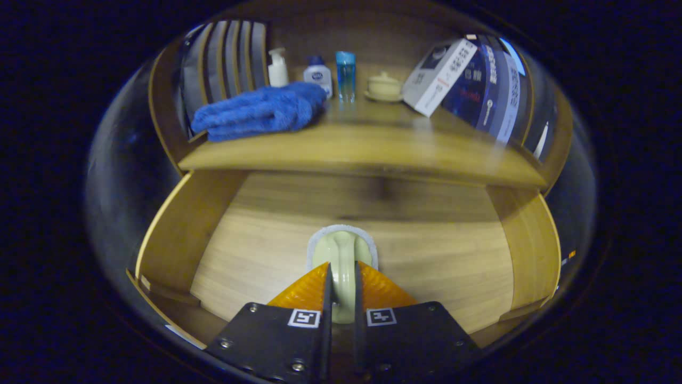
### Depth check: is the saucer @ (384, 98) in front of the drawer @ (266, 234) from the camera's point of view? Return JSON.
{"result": false}

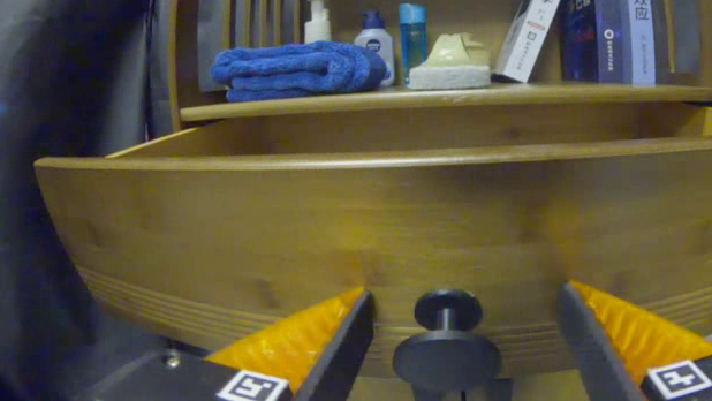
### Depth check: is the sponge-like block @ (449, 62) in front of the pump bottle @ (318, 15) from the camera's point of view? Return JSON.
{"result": true}

